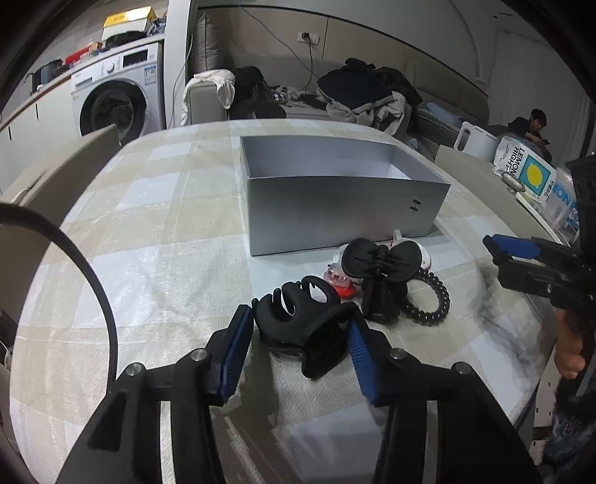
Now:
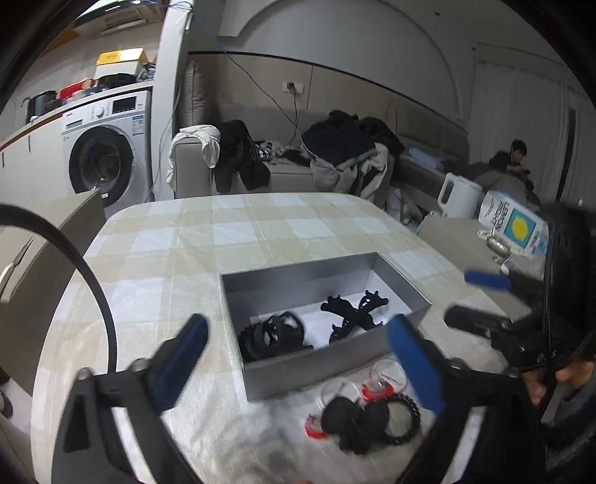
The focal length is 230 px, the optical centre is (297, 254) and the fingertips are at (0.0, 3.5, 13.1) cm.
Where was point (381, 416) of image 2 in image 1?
[414, 256]
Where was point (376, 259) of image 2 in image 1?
[395, 151]
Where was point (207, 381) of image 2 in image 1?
[214, 243]
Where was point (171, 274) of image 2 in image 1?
[188, 169]
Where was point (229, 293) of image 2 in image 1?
[248, 160]
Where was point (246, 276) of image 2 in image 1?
[264, 142]
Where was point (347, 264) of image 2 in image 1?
[367, 151]
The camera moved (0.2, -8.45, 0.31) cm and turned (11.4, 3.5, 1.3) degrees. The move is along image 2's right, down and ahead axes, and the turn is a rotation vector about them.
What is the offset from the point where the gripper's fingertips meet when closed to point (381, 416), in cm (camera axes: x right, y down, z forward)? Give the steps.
Same point in image 1: (414, 256)
Lens distortion: too large to triangulate
Depth by eye ≈ 11.8 cm
Right of the camera ≈ 5.7 cm
Down from the camera ≈ 10.9 cm
From the fingertips = (right, down, depth) - fingertips = (5.7, 10.9, 11.8) - (0.0, 3.5, 13.1) = (5.7, 7.4, -1.3) cm
If I closed now, would that point be between the fingertips? no
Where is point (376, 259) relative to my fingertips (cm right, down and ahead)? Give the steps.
Same point in image 1: (395, 151)
Lens distortion: too large to triangulate
Depth by eye ≈ 26.9 cm
Right of the camera ≈ 9.7 cm
Down from the camera ≈ 0.6 cm
From the fingertips = (right, down, depth) - fingertips = (9.7, 0.6, 26.9) - (0.0, 3.5, 13.1) = (9.7, -2.9, 13.8) cm
If I closed now, would that point be between the fingertips? no
